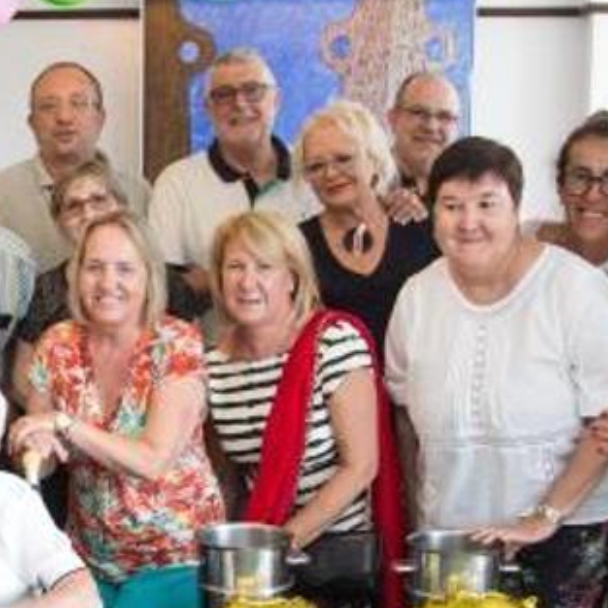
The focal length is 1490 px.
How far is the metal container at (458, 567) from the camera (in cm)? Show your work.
Edges: (398, 572), (505, 554)
True span ~ 18.1 cm
Apparent span = sqrt((505 - 398)**2 + (572 - 554)**2) = 109 px
Depth = focal length * true span / apparent span = 1490 * 18.1 / 109 = 247.4 cm
